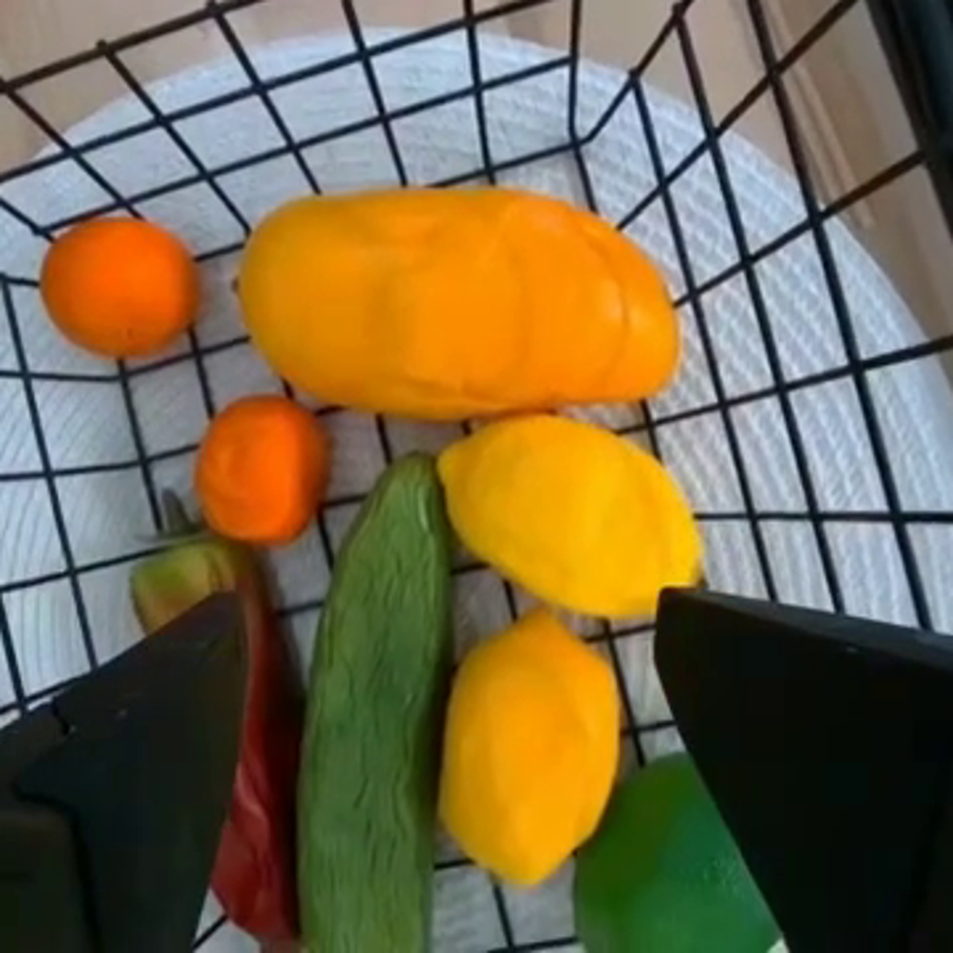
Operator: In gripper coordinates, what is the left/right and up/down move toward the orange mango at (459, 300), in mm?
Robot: To line the gripper up with the orange mango at (459, 300) in its own frame, it should move 9 millimeters right and 24 millimeters up.
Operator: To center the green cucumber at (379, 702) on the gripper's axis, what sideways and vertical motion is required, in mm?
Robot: The alignment correction needed for the green cucumber at (379, 702) in the gripper's frame is 10 millimeters left and 79 millimeters down.
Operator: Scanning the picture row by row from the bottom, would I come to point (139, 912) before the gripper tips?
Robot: Yes.
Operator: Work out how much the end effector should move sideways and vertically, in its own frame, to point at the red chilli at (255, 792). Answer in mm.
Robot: To line the gripper up with the red chilli at (255, 792) in its own frame, it should move 45 millimeters left and 110 millimeters down.
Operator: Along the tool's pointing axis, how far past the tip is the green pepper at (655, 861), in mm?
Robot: Close to 70 millimeters.
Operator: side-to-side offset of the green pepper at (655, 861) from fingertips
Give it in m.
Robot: 0.059 meters right to line up with the green pepper at (655, 861).
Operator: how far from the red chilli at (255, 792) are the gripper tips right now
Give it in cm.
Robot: About 15.3 centimeters.
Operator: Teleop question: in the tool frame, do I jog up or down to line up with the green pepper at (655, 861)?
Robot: To aim directly at the green pepper at (655, 861), the end effector must shift, in its own frame, down.
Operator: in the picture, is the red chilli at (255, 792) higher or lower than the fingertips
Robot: The red chilli at (255, 792) is lower in the picture.
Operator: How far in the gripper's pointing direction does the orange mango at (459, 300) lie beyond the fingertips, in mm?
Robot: Estimated 111 millimeters.
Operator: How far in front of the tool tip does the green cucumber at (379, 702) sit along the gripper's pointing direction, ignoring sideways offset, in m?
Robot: 0.096 meters.
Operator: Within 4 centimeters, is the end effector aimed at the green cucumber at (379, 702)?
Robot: No.
